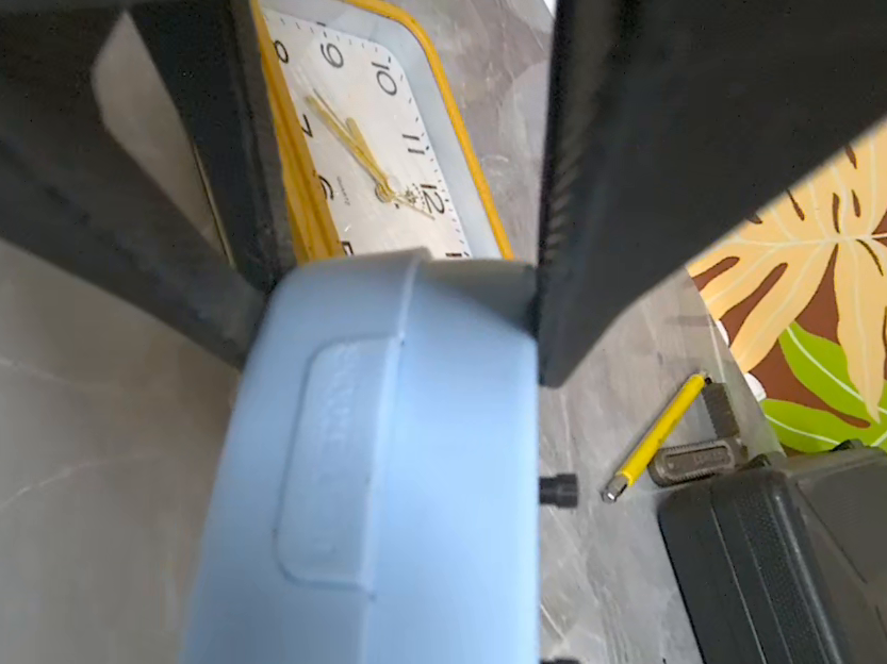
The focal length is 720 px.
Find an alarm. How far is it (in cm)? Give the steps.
Position in the image: (377, 608)
Edges: (188, 605), (538, 606)
Size in the image = √((538 − 188)² + (606 − 605)²) = 350 px
True size ≈ 3.7 cm
Distance = focal length × true size / size in the image = 720 × 3.7 / 350 = 7.6 cm
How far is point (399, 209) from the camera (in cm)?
26.0
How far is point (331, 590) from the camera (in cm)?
7.4
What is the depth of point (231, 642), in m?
0.07
